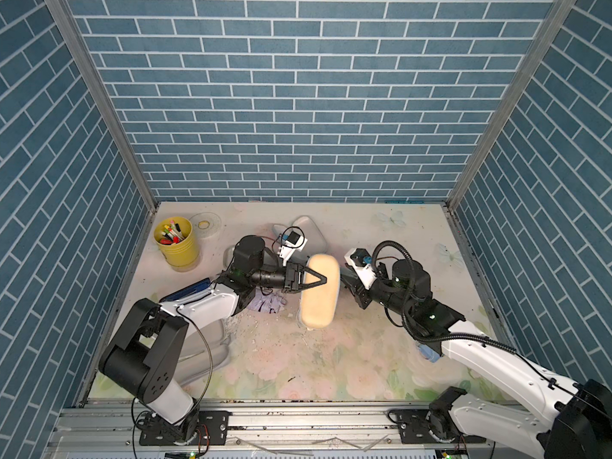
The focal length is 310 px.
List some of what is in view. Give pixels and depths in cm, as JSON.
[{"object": "clear tape roll", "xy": [204, 225], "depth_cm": 116.8}]
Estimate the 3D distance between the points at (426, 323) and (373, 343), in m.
0.337
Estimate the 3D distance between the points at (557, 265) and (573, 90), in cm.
41.8
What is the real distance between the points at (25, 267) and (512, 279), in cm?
125.6
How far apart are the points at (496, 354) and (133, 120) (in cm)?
110.8
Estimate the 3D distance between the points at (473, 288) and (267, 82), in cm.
90.1
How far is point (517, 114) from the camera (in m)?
0.926
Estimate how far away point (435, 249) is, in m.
1.110
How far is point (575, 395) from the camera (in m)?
0.428
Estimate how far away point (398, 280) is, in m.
0.610
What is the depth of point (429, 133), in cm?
103.9
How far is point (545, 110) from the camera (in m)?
0.823
